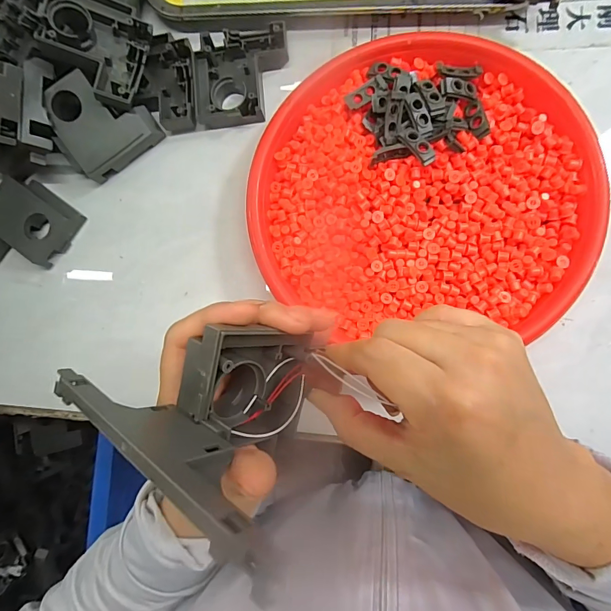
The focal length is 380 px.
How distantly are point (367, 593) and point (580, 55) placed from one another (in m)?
0.416

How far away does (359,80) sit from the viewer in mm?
307

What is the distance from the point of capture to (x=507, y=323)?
0.906ft

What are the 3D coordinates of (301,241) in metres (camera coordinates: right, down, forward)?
(-0.003, -0.050, 0.296)

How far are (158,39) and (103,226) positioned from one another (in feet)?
0.558

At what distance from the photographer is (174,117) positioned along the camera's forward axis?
344 millimetres

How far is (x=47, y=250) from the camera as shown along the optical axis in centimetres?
33.5

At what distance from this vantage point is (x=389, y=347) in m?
0.155

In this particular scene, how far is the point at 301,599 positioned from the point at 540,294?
24.7cm

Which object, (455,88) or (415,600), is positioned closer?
(415,600)

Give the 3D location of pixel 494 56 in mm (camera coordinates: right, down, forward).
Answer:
(144, -190, 290)

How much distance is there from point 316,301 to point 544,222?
0.593 ft

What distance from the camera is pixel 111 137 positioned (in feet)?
1.068

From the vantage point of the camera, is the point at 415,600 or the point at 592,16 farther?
the point at 592,16

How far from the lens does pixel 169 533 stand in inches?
8.23

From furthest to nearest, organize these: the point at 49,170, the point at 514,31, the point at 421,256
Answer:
the point at 49,170 → the point at 514,31 → the point at 421,256

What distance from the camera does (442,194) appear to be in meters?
0.293

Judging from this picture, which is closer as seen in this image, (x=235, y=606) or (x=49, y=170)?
(x=235, y=606)

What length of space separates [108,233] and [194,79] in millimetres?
156

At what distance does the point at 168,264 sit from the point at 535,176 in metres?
0.303

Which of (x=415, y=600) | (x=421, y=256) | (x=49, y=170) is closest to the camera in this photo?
(x=415, y=600)

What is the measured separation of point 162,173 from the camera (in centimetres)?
34.6

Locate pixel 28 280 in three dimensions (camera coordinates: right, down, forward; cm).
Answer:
(-25.4, -2.3, 34.8)
